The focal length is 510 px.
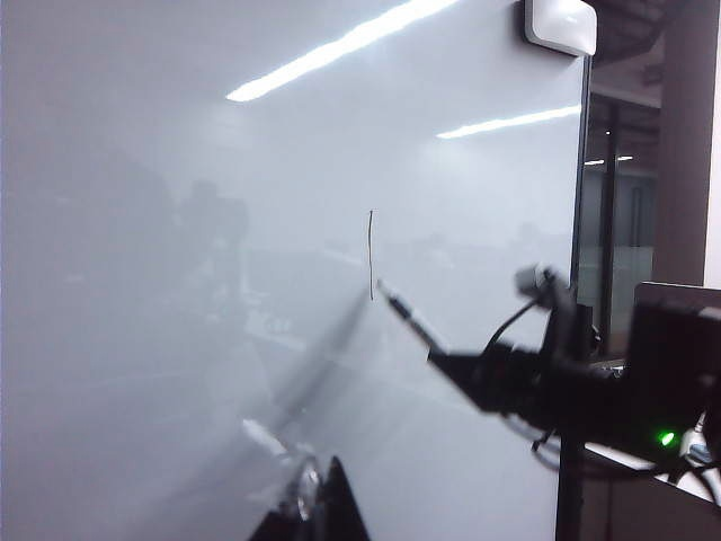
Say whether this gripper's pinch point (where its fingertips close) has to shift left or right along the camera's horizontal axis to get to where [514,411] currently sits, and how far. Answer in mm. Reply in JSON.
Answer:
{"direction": "right", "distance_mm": 120}

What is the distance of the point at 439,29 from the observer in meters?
0.593

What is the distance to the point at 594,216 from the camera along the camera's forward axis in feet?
10.498

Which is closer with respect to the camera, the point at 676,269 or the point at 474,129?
the point at 474,129

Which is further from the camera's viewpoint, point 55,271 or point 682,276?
point 682,276

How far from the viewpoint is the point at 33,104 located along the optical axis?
0.377 metres

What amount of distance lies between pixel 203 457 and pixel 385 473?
21.5cm

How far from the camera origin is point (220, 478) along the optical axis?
474 millimetres

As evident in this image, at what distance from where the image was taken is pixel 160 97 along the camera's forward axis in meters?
0.428

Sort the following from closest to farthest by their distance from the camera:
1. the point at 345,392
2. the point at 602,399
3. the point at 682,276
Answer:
1. the point at 602,399
2. the point at 345,392
3. the point at 682,276

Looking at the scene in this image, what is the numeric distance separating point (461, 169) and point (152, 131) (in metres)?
0.354

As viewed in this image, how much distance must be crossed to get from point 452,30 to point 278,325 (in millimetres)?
397

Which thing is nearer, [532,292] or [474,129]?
[532,292]

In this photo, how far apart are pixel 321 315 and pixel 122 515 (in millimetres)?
245

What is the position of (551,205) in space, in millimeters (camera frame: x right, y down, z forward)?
(254, -93, 717)

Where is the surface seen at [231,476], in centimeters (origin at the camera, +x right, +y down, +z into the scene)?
(-13.0, 19.1, 48.0)

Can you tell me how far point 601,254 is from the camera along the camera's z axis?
10.774 ft

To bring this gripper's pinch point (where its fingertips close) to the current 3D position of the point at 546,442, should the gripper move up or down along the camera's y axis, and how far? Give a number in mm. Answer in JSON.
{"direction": "down", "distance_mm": 92}

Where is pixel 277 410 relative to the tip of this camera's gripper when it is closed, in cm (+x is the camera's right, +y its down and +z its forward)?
(-8.2, 10.0, 41.2)

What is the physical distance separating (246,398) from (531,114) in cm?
51.2

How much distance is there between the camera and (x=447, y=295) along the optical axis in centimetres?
62.5

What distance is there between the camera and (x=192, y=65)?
1.448 feet

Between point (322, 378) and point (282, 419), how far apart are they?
0.057 meters

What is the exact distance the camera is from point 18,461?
1.271ft

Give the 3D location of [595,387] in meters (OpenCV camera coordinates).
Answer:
(0.161, 0.083, 0.368)

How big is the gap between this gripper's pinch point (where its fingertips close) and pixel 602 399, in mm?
323

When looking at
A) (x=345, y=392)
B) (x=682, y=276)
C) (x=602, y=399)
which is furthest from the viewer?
(x=682, y=276)
